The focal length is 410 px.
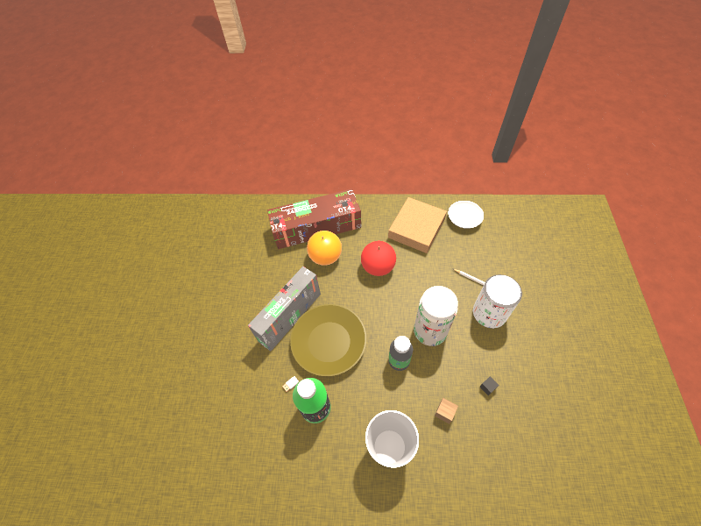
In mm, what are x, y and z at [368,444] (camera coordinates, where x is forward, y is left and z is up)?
(681, -30, -302)

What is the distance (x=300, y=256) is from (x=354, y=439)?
0.44 meters

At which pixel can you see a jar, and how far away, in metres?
(435,315), 0.746 metres

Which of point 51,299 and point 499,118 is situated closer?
point 51,299

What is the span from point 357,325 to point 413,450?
279 millimetres

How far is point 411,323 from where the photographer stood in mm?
893

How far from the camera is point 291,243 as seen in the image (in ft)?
3.30

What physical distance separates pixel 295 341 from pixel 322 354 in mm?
62

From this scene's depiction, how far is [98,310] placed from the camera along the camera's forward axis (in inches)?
37.07

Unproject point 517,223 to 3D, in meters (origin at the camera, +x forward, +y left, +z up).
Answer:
(1.025, -0.419, 0.100)

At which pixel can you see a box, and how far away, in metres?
(417,224), 0.994 metres

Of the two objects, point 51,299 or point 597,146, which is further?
point 597,146

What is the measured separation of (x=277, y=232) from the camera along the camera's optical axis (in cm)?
95.7

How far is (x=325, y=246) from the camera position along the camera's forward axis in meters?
0.92

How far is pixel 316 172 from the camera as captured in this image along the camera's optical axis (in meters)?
2.31

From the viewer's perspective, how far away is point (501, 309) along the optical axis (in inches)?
31.48

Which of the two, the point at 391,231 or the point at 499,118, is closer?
the point at 391,231

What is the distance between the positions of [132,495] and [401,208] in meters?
0.82

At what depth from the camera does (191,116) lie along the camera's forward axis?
2.61 metres

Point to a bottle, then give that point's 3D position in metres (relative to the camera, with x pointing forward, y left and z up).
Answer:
(312,400), at (0.697, 0.065, -0.234)
